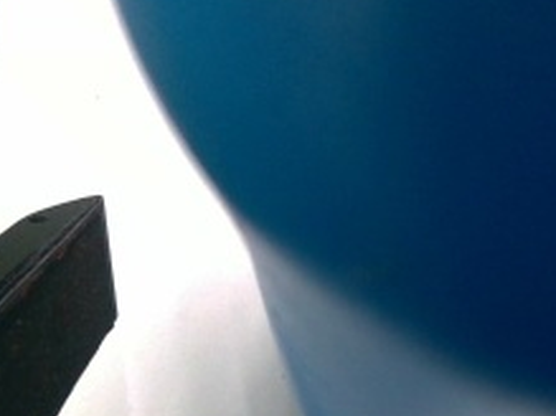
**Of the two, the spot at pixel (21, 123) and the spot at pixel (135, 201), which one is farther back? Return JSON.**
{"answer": "spot at pixel (21, 123)"}

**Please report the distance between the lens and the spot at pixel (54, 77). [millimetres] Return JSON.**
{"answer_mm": 267}

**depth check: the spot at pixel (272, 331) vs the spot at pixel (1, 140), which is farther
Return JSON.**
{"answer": "spot at pixel (1, 140)"}

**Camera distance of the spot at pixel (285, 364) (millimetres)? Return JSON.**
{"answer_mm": 174}

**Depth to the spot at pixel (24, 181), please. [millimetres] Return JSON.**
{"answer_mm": 230}

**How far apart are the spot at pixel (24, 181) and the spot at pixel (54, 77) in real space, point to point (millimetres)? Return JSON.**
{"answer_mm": 63}

